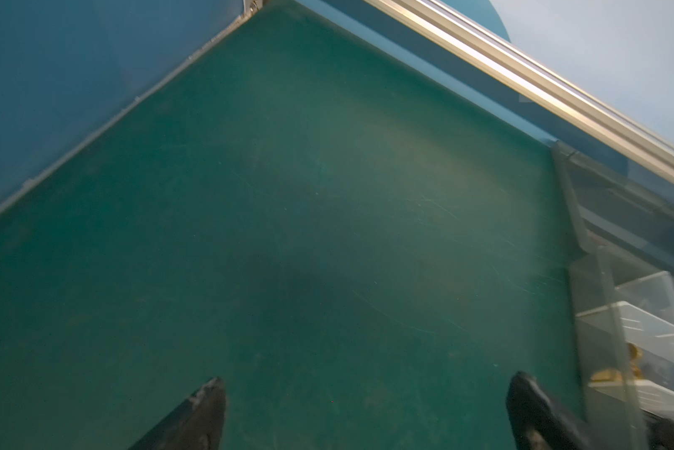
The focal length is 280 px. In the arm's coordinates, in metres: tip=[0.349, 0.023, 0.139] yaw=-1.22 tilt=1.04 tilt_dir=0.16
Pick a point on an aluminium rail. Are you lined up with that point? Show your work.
Aluminium rail: at (473, 48)
Going straight down, the gripper lands at: (314, 379)
Error right in the picture ~ 0.152 m
Error up in the picture ~ 0.330 m
Picture right, in the arm's axes = (cos(yaw), sin(yaw)) = (cos(-1.22), sin(-1.22)) = (0.344, -0.939)
Picture up, in the arm's axes = (-sin(yaw), cos(yaw)) = (0.939, 0.344)
Move = error right * picture right + error up * picture up = 0.152 * (0.344, -0.939) + 0.330 * (0.939, 0.344) = (0.362, -0.029) m
Goal = tip + move = (0.349, 0.023) + (0.362, -0.029) = (0.711, -0.006) m
Distance to move = sqrt(0.362**2 + (-0.029)**2) = 0.363 m
Lined up (within 0.02 m)? 0.363 >= 0.02, so no
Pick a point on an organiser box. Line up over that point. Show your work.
Organiser box: at (650, 338)
Going straight down, the gripper lands at: (314, 379)
Error right in the picture ~ 0.307 m
Error up in the picture ~ 0.032 m
Picture right, in the arm's axes = (cos(yaw), sin(yaw)) = (cos(-1.22), sin(-1.22)) = (0.344, -0.939)
Picture up, in the arm's axes = (-sin(yaw), cos(yaw)) = (0.939, 0.344)
Move = error right * picture right + error up * picture up = 0.307 * (0.344, -0.939) + 0.032 * (0.939, 0.344) = (0.136, -0.277) m
Goal = tip + move = (0.349, 0.023) + (0.136, -0.277) = (0.485, -0.254) m
Distance to move = sqrt(0.136**2 + (-0.277)**2) = 0.309 m
Lined up before the move (within 0.02 m)? 0.309 >= 0.02, so no
